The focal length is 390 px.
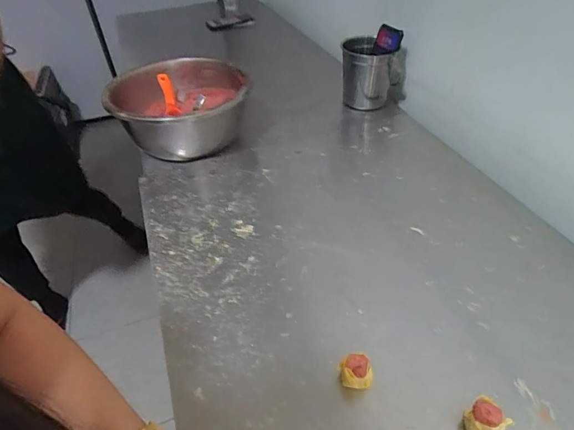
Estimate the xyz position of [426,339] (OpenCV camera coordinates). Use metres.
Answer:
(0.174, 0.155, 0.484)

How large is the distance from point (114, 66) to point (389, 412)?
2.554m

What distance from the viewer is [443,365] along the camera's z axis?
45.8cm

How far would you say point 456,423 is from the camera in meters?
0.411

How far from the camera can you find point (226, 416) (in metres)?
0.423

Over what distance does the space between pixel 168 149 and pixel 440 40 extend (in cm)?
56.9

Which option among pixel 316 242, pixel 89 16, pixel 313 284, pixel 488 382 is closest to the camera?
pixel 488 382

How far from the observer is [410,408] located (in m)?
0.425

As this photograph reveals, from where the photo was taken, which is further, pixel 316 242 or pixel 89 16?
pixel 89 16

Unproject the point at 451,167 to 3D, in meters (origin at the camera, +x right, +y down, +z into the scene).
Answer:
(0.303, -0.089, 0.717)

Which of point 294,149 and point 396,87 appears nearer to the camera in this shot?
point 294,149

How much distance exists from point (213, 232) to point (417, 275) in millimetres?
323

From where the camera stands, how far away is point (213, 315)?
0.526m

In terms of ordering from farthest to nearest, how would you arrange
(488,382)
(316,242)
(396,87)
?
(396,87), (316,242), (488,382)

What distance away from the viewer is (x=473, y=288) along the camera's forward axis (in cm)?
52.9

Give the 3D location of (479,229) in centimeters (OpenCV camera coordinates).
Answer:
(30.8, 2.3, 62.3)

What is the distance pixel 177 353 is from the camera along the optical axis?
0.484 m

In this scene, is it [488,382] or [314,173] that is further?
[314,173]

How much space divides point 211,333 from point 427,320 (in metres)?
0.280

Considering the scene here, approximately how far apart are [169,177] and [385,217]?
0.421m

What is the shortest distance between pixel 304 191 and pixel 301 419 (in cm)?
39.4

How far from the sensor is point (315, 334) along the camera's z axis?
1.633 feet

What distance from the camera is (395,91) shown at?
908 mm
